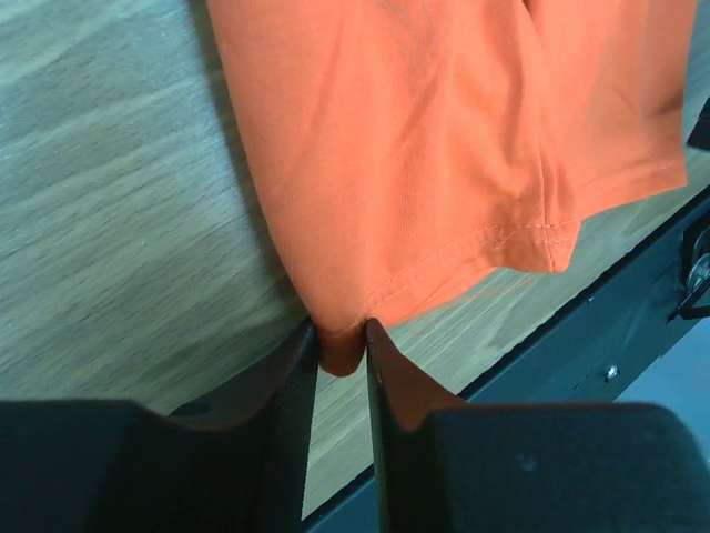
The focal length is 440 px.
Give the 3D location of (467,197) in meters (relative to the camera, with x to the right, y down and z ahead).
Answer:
(0.041, -0.028, 0.162)

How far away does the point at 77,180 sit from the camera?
3.94 inches

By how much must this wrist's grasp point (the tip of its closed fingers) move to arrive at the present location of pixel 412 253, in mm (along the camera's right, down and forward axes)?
(26, -25, 8)

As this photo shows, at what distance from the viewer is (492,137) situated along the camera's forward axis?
15.6 centimetres

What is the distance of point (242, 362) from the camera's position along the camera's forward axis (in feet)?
0.468

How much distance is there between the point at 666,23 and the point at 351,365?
203mm

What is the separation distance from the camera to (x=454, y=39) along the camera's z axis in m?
0.135

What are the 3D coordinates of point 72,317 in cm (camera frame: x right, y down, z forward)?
(-7.3, 1.2, 11.0)

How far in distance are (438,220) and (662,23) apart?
143 millimetres

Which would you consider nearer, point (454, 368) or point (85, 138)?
point (85, 138)

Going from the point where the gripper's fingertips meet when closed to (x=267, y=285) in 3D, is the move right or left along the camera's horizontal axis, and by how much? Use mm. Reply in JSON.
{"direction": "left", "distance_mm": 22}

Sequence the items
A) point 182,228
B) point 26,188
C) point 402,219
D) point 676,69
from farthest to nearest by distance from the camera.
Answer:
point 676,69
point 402,219
point 182,228
point 26,188

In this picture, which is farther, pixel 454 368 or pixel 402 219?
pixel 454 368

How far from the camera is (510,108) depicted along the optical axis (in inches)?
6.06

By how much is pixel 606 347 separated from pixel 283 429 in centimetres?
27.8

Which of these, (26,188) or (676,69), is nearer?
(26,188)

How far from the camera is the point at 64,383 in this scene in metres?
0.116

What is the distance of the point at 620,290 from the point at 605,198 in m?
0.091

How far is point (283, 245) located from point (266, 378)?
0.157ft

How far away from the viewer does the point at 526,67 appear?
14.8 cm

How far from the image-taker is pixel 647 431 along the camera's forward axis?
3.2 cm

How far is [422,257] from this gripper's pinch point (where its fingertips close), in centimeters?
4.0

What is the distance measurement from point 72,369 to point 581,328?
257mm

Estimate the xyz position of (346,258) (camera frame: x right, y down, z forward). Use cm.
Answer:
(-0.4, -0.4, 13.8)

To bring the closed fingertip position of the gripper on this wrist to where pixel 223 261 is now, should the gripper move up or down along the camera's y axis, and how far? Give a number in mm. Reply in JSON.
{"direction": "up", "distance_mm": 22}

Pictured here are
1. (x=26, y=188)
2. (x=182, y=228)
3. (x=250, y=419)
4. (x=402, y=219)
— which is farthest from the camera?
(x=402, y=219)

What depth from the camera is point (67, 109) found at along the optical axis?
94mm
